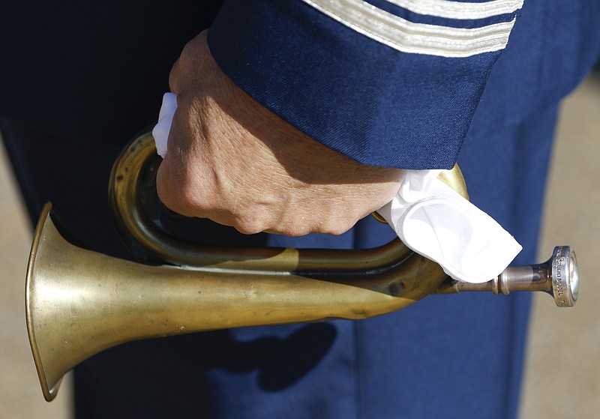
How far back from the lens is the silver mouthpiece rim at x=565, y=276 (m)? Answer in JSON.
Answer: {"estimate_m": 0.514}
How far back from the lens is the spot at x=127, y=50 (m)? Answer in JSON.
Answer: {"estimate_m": 0.530}
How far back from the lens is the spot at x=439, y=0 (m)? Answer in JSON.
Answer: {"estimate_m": 0.436}
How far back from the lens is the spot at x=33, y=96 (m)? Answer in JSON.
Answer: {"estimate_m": 0.560}
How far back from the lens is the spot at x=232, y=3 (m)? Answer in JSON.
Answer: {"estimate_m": 0.460}
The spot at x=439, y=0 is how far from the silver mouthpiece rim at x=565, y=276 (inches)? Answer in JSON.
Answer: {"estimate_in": 5.8}
